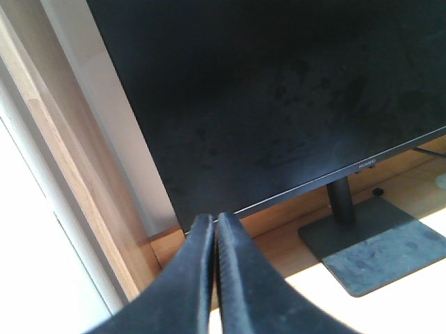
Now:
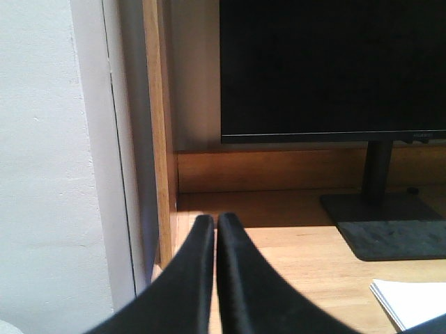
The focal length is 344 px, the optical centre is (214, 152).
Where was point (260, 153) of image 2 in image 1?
hidden
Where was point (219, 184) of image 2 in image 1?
hidden
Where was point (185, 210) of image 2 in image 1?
hidden
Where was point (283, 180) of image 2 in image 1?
[259, 225]
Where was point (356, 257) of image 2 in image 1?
[350, 295]
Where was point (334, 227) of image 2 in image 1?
[321, 264]
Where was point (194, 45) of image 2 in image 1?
[128, 135]
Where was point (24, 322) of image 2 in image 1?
out of view
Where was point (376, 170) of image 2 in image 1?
[339, 192]
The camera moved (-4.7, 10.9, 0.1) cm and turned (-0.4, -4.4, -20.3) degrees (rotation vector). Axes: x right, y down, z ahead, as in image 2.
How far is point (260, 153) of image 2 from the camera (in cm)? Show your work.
Match in image 1: hidden, so can't triangulate
Estimated depth ≈ 61.5 cm
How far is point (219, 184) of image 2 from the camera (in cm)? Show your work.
Match in image 1: hidden, so can't triangulate
Estimated depth ≈ 63.3 cm
